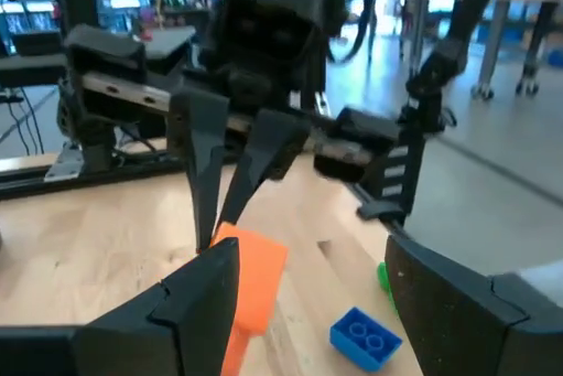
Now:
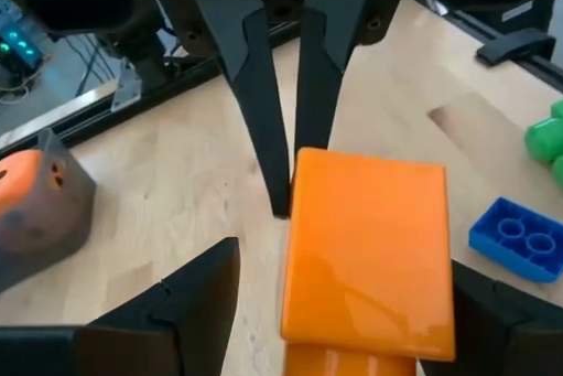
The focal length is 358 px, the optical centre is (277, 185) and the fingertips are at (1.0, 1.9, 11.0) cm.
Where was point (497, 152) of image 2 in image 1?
[360, 279]
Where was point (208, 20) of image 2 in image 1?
[193, 145]
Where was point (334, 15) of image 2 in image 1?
[256, 160]
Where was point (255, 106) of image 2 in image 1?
[207, 194]
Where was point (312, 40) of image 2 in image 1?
[242, 166]
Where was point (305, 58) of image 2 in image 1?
[237, 174]
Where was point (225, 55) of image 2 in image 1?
[197, 161]
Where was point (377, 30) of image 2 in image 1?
[279, 174]
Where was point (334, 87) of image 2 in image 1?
[247, 195]
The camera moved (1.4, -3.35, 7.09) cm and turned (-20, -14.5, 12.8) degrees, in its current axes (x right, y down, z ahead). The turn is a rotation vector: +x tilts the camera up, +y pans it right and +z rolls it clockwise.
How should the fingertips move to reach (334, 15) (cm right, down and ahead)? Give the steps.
In image 1: (256, 160)
Lens distortion: small
Corrected for the turn = (256, 160) rotated by (20, 14.5, -12.8) degrees = (329, 20)
Disparity in x = 329 - 334 = -5 px, too small to triangulate
Estimated depth ≈ 9.2 cm
Right of the camera = (x - centre x) * depth / focal length = (334 - 277) * 9.2 / 358 = 1.5 cm
Down from the camera = (y - centre y) * depth / focal length = (15 - 185) * 9.2 / 358 = -4.4 cm
From the fingertips = (right, down, depth) - fingertips = (1.5, -4.4, 9.2) - (1.0, 1.9, 11.0) = (0.5, -6.3, -1.8) cm
Is that point where the fingertips would close? no
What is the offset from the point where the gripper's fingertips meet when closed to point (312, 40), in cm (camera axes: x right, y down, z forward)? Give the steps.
In image 1: (242, 166)
Lens distortion: small
Corrected for the turn = (242, 166) rotated by (20, 14.5, -12.8) degrees = (316, 31)
Disparity in y = 31 - 40 = -9 px, too small to triangulate
Estimated depth ≈ 9.3 cm
Right of the camera = (x - centre x) * depth / focal length = (312 - 277) * 9.3 / 358 = 0.9 cm
Down from the camera = (y - centre y) * depth / focal length = (40 - 185) * 9.3 / 358 = -3.8 cm
From the fingertips = (right, down, depth) - fingertips = (0.9, -3.8, 9.3) - (1.0, 1.9, 11.0) = (-0.1, -5.7, -1.7) cm
Is that point where the fingertips would close? no
